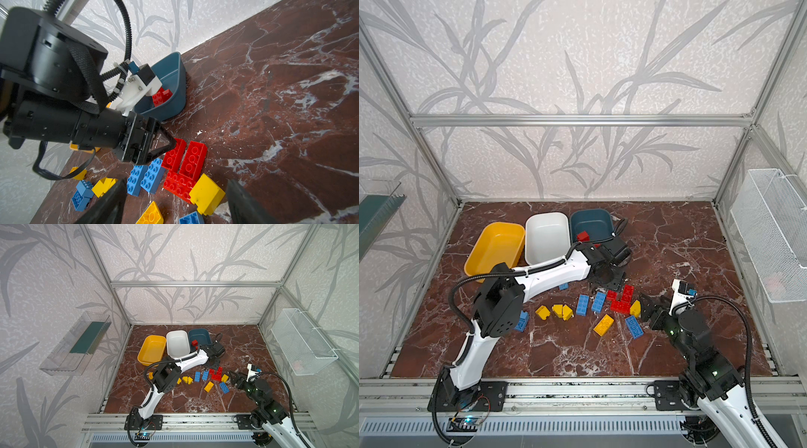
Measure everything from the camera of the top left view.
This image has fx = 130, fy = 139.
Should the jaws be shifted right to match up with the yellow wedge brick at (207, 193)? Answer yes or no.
yes
